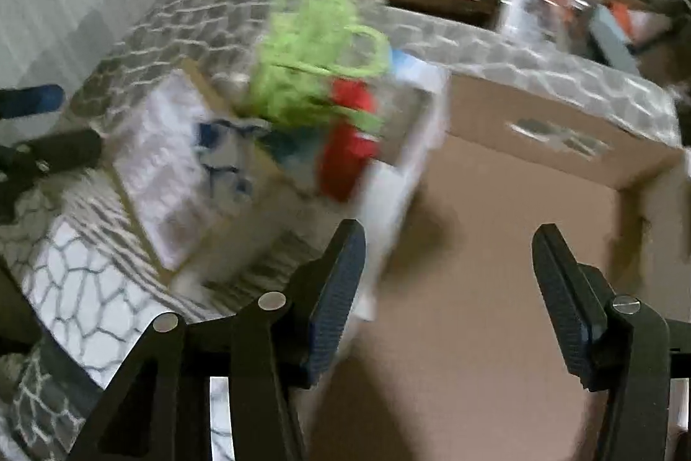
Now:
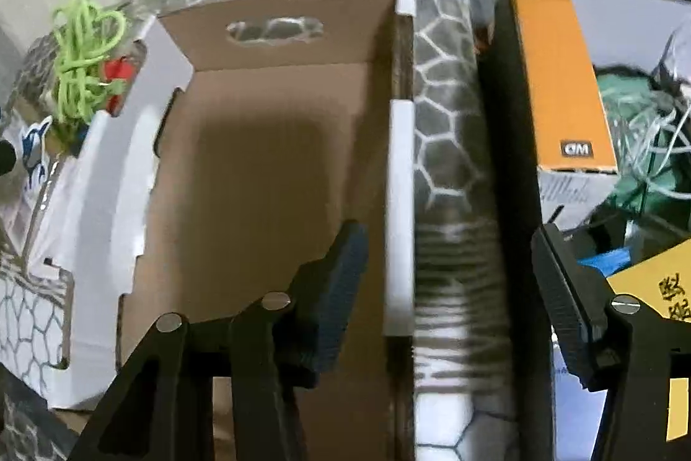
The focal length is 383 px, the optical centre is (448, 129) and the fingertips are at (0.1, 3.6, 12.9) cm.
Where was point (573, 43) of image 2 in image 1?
out of view
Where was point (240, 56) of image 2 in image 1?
[506, 141]
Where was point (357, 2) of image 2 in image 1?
[652, 148]
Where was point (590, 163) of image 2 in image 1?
out of view
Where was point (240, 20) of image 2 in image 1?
[534, 115]
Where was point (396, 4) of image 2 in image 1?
[684, 165]
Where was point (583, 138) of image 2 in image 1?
out of view
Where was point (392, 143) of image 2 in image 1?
out of view
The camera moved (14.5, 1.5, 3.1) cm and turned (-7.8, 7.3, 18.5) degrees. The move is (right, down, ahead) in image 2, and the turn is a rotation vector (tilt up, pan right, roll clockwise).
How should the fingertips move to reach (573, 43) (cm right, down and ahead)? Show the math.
Match in image 1: out of view, so can't triangulate
Depth by eye ≈ 20.3 cm
Right of the camera ≈ 7.0 cm
Down from the camera ≈ -4.8 cm
From the fingertips = (right, down, depth) - fingertips = (7.0, -4.8, 20.3) - (0.1, 3.6, 12.9) = (6.9, -8.4, 7.4) cm
Between the fingers? no
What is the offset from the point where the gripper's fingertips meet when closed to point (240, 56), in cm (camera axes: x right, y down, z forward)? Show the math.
Match in image 1: (506, 141)
Lens distortion: too large to triangulate
Depth by eye ≈ 23.1 cm
Right of the camera ≈ -14.3 cm
Down from the camera ≈ -5.0 cm
From the fingertips = (right, down, depth) - fingertips = (-14.3, -5.0, 23.1) - (0.1, 3.6, 12.9) = (-14.4, -8.6, 10.2) cm
Between the fingers? no
